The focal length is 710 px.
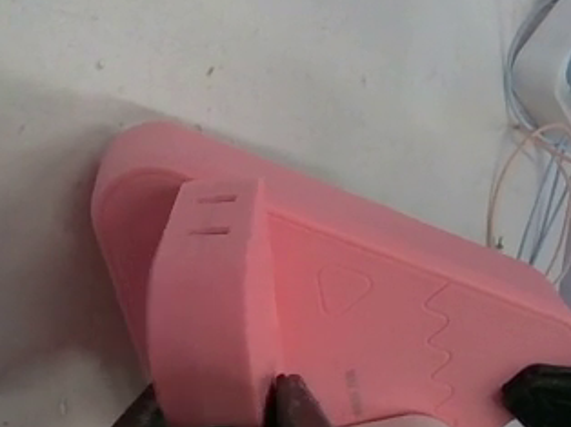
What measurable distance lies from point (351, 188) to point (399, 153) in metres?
0.05

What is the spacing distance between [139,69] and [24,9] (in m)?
0.04

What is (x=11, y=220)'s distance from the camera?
162 millimetres

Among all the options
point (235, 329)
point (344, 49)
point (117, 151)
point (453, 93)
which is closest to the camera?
point (235, 329)

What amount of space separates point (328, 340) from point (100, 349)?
0.06 m

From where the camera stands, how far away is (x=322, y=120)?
10.83 inches

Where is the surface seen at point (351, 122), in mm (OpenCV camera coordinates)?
(27, -37, 295)

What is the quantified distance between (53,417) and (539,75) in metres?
0.38

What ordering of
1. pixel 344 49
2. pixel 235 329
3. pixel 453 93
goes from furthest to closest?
pixel 453 93 → pixel 344 49 → pixel 235 329

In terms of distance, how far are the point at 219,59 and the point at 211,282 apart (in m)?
0.12

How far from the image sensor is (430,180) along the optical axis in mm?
372

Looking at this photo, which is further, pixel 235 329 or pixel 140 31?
pixel 140 31

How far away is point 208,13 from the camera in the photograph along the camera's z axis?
0.702ft

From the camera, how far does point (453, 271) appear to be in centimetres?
17.4

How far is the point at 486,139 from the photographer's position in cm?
44.4

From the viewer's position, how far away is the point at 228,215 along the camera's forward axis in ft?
0.44

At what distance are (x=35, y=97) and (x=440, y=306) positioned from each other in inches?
4.30

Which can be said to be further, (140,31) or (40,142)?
(140,31)

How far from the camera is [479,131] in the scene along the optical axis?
1.408 feet

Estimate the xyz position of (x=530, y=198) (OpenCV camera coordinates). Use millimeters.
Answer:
(184, -10, 541)

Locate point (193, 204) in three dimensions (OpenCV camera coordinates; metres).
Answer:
(-0.018, -0.002, 0.137)

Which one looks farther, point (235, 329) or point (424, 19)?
point (424, 19)

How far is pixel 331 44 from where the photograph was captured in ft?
0.90
